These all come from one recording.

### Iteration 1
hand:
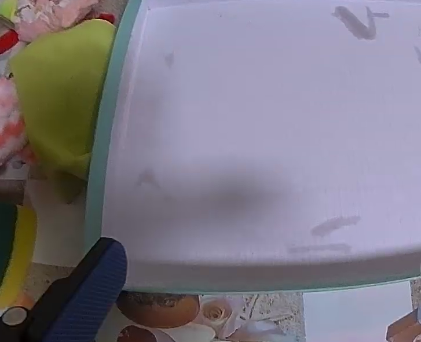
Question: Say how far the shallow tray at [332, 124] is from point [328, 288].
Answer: 10.9 cm or so.

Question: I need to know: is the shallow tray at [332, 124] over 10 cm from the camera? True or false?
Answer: true

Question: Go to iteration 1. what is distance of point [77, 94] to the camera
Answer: About 23.1 cm.


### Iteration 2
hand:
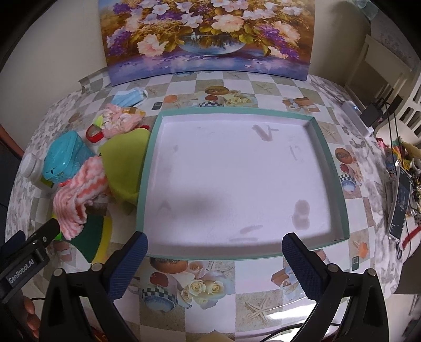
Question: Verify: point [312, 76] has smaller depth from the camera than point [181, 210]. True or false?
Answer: false

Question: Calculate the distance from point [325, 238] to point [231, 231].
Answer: Looks like 15.1 cm.

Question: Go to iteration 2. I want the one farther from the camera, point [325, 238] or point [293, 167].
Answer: Point [293, 167], I'd say.

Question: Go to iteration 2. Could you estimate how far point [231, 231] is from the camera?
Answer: About 20.4 cm from the camera.

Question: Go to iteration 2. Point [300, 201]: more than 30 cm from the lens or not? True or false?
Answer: false

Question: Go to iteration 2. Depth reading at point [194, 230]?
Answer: 20.6 cm or so.

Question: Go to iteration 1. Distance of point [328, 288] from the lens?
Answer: 17.2 cm from the camera.

